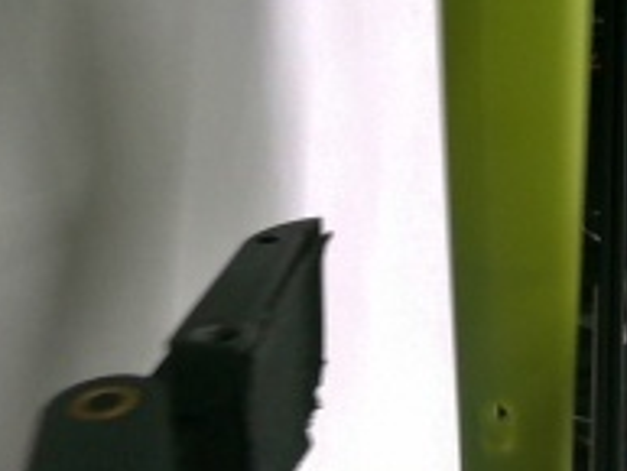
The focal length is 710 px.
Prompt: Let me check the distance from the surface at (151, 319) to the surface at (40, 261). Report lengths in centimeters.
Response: 3.1 centimeters

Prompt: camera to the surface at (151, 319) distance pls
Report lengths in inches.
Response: 5.8 inches

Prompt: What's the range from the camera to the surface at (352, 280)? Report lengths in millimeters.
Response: 249 millimeters

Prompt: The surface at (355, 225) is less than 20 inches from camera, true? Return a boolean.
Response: true

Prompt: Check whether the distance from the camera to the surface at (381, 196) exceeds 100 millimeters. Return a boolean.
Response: true

